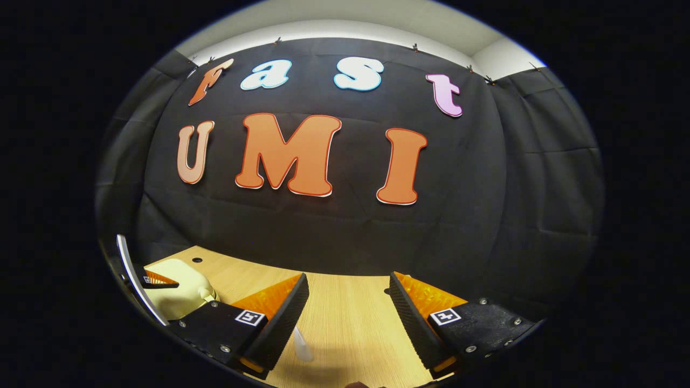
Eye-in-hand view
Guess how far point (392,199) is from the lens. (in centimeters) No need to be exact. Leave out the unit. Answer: 63
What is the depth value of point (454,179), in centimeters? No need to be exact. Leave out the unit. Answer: 65
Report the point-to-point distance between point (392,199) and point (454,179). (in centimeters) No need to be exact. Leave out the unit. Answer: 31
